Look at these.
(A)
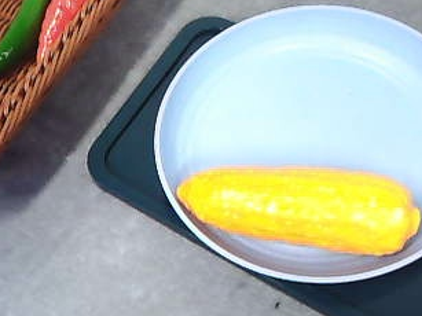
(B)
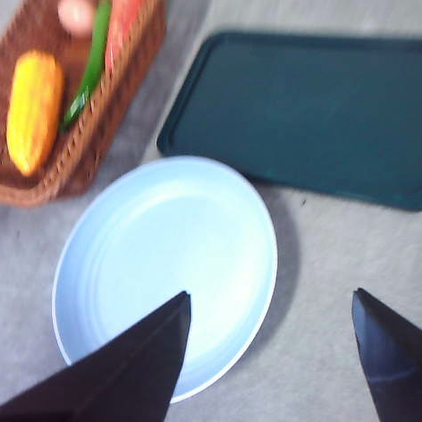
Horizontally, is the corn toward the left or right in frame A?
right
